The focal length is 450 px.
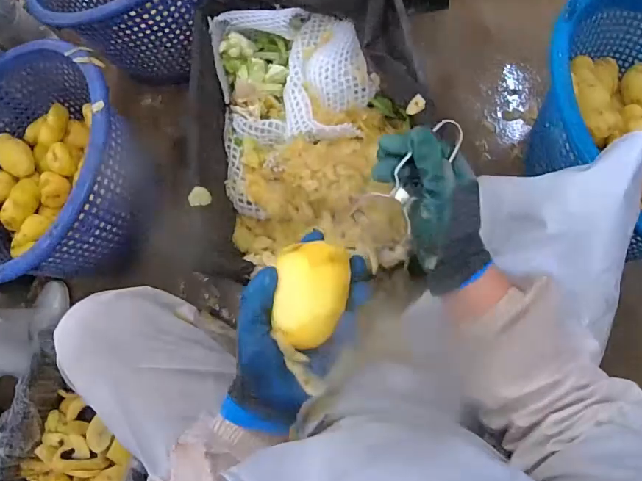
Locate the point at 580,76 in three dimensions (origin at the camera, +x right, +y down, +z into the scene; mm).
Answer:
(460, -262, 652)

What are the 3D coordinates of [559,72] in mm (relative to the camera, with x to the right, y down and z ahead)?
(332, -213, 523)

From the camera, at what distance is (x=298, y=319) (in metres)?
0.374

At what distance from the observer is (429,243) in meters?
0.383

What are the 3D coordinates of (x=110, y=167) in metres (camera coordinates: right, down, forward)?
(-0.335, -0.114, 0.661)

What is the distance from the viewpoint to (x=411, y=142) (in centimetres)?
38.1

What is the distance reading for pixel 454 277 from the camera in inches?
15.12

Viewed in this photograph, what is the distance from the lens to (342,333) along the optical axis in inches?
15.71

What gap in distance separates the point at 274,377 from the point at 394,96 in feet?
1.504

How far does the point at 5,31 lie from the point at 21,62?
183mm

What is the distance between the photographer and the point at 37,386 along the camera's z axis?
68.6 centimetres

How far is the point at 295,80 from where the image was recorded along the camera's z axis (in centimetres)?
66.6

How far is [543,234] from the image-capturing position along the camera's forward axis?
1.337ft

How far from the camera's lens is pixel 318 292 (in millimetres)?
379
